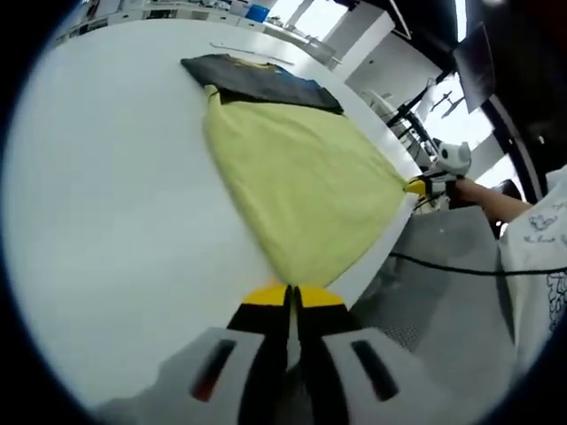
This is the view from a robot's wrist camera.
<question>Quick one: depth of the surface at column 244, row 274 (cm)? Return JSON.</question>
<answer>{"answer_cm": 12.3}</answer>
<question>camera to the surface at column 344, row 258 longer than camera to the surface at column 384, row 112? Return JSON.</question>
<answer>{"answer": false}</answer>
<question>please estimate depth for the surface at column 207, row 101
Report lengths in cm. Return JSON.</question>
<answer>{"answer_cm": 19.1}</answer>
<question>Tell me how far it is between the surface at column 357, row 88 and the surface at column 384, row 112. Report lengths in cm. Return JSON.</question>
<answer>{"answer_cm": 310.1}</answer>
